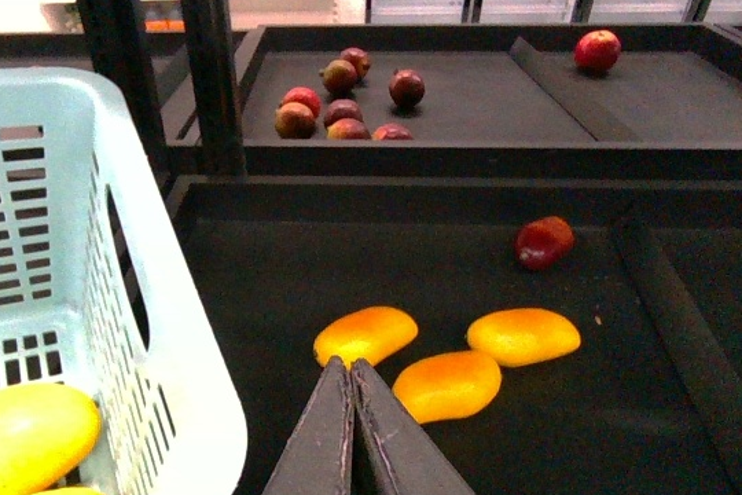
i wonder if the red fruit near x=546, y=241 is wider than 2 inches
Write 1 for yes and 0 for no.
1

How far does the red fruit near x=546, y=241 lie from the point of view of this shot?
Approx. 0.738 metres.

